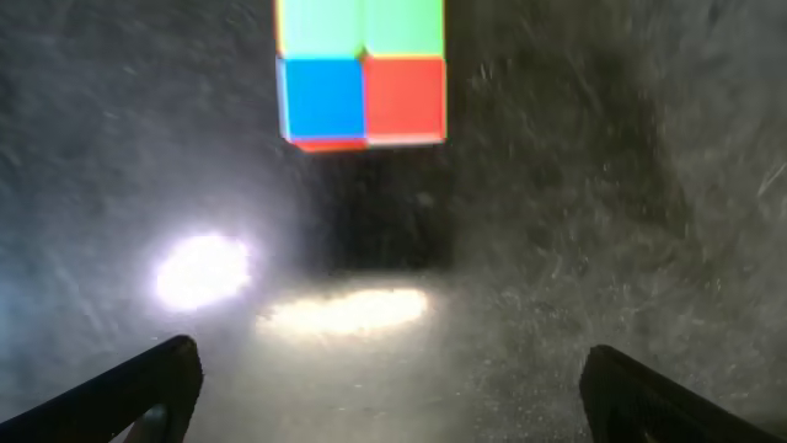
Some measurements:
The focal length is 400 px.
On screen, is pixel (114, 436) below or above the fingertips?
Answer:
Below
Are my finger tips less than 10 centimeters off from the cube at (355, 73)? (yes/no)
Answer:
Yes
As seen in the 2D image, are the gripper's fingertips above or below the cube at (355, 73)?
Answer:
Below
